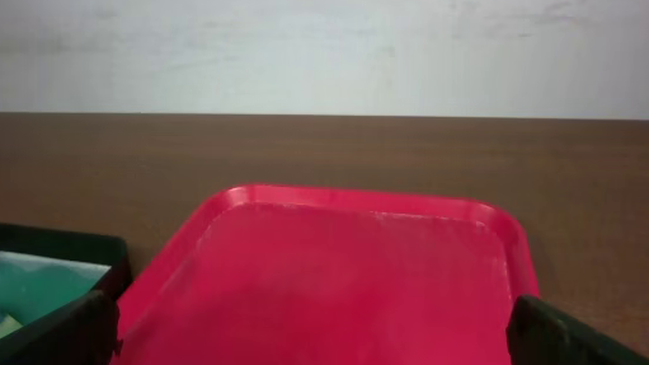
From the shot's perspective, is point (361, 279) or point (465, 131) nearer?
point (361, 279)

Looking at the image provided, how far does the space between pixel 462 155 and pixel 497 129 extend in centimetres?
9.4

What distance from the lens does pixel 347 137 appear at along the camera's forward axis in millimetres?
573

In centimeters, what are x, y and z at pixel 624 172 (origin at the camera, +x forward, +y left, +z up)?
(45.2, -32.3, 1.1)

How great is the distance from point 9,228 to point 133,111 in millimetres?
395

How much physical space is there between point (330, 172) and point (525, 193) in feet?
0.691

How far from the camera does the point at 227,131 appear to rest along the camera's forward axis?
621mm

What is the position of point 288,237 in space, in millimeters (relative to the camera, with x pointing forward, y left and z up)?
(393, 34, -51)

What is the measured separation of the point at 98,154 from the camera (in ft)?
1.920

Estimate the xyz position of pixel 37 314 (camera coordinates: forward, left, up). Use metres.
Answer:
(0.319, 0.226, -0.104)

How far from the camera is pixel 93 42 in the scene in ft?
2.222

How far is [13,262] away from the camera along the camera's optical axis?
14.78 inches

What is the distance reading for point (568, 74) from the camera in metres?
0.546

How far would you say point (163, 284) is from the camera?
34.9 cm

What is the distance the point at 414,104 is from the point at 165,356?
0.471m

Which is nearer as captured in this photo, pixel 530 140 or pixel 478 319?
pixel 478 319

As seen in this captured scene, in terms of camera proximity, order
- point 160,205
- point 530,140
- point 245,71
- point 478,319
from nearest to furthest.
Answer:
point 478,319 → point 160,205 → point 530,140 → point 245,71

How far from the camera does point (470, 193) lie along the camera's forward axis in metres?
0.436

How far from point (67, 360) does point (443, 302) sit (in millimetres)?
280

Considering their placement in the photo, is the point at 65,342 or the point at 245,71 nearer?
the point at 65,342

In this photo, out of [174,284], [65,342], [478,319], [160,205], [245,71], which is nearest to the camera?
[65,342]

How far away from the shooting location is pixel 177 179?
0.507 m

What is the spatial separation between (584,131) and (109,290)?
570 millimetres
